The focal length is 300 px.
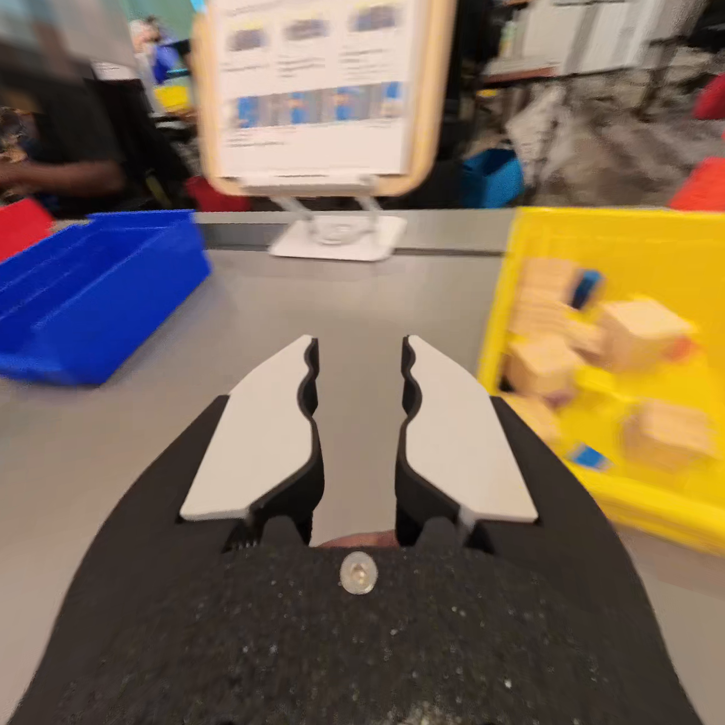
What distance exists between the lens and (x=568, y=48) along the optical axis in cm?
414.8

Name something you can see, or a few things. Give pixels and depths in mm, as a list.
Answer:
- wood-framed board (427, 98): 363 mm
- blue box (98, 290): 354 mm
- yellow box (506, 274): 269 mm
- wooden cubes (643, 329): 265 mm

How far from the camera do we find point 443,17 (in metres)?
0.338

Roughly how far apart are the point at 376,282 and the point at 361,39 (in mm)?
284

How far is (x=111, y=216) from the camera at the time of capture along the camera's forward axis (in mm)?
517

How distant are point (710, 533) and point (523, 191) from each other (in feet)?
8.058

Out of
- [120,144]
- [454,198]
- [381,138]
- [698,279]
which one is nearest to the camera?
[698,279]

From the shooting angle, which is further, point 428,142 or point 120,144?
point 120,144

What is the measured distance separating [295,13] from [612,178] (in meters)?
2.718

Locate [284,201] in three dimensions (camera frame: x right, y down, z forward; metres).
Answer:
(-0.131, -0.272, 0.512)

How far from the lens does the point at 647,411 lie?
22.8 centimetres

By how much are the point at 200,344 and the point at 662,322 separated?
508 millimetres

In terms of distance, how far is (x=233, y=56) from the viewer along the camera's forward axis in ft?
1.356

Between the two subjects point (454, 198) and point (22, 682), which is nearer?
point (22, 682)

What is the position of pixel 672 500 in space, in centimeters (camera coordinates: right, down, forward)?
(18.4, 8.2, 18.1)

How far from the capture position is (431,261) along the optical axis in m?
0.484

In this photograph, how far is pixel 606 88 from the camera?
4015mm

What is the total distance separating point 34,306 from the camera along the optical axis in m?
0.455
